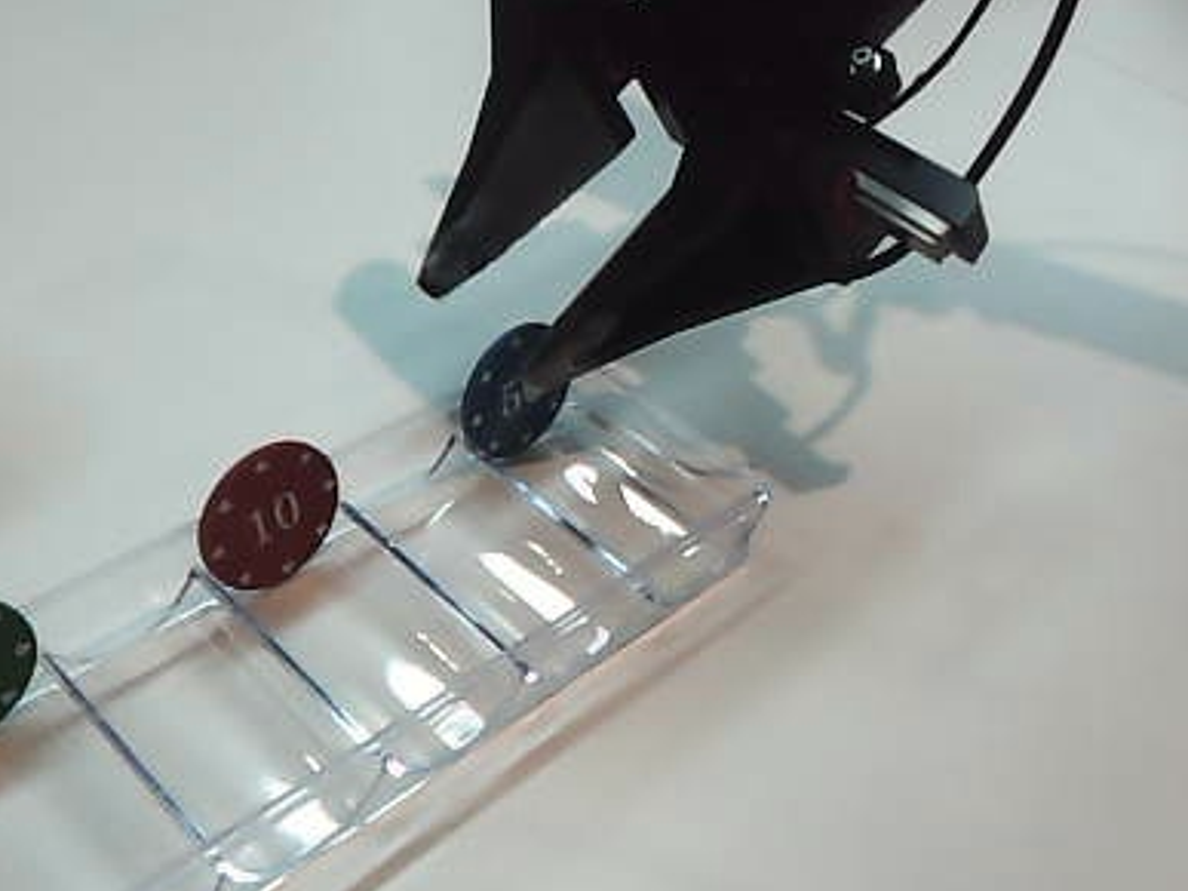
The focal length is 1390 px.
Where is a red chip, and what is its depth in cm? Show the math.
Pixel: (271, 511)
Opposite edges: (212, 570), (327, 455)
Size in pixels = sqrt((327 - 212)^2 + (570 - 455)^2) = 163 px
Actual size: about 3.7 cm
Distance = focal length * actual size / size in pixels = 1390 * 3.7 / 163 = 31.6 cm
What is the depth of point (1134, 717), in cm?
33.5
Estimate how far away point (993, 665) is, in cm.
34.2
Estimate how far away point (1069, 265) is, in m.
0.477
